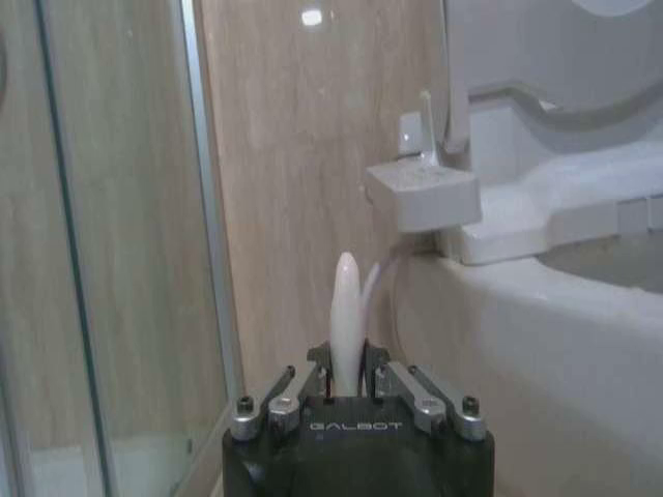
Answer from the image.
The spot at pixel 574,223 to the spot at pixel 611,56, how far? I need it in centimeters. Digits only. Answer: 14.8
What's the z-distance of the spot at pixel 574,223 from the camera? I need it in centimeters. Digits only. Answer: 34.9
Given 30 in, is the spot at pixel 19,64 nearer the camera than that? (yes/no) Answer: Yes.
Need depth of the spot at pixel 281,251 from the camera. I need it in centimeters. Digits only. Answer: 72.3
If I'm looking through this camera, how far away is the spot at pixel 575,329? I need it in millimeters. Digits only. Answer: 209
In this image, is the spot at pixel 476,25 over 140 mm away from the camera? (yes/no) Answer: Yes.
